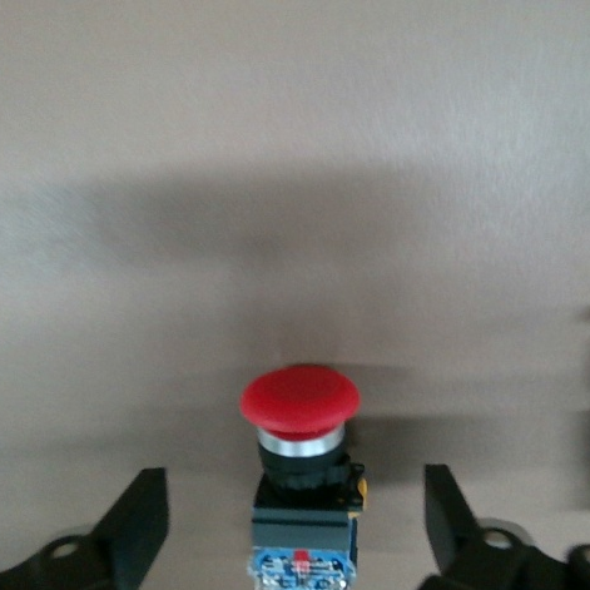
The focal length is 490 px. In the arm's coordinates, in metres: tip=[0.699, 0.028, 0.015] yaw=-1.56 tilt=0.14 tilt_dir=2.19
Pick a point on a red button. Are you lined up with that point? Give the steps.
Red button: pixel (297, 401)
Spot straight below the gripper: (295, 479)
Gap right in the picture ≈ 0.002 m
Gap up in the picture ≈ 0.030 m
Picture right, in the arm's axes = (cos(yaw), sin(yaw)) = (cos(-1.56), sin(-1.56)) = (0.011, -1.000)
Picture up, in the arm's axes = (-sin(yaw), cos(yaw)) = (1.000, 0.011)
Move = gap right × picture right + gap up × picture up = 0.002 × (0.011, -1.000) + 0.030 × (1.000, 0.011) = (0.030, -0.002) m
New position = tip + move = (0.699, 0.028) + (0.030, -0.002) = (0.729, 0.026) m
Distance to move = √(0.030² + (-0.002)²) = 0.030 m
Lined up (within 0.02 m)? 0.030 ≥ 0.02, so no
